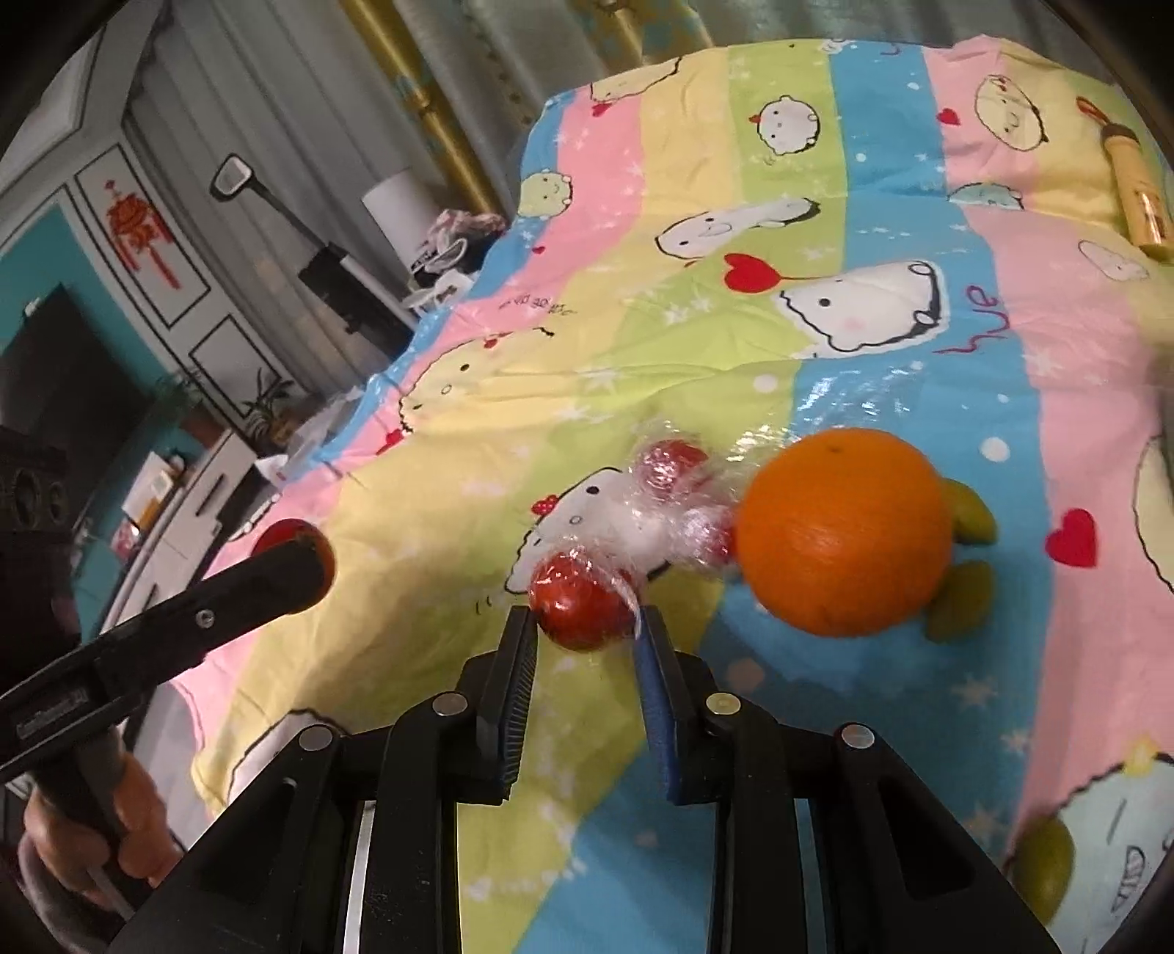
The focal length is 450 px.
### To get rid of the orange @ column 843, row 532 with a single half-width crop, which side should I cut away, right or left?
Right.

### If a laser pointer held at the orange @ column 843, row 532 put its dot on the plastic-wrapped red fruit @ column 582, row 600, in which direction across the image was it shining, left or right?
Left.

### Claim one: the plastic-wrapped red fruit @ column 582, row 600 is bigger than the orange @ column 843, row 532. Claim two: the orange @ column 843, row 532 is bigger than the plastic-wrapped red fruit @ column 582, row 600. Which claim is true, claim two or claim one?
Claim two.

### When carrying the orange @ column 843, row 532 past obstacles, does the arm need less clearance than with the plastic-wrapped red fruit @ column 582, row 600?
No.

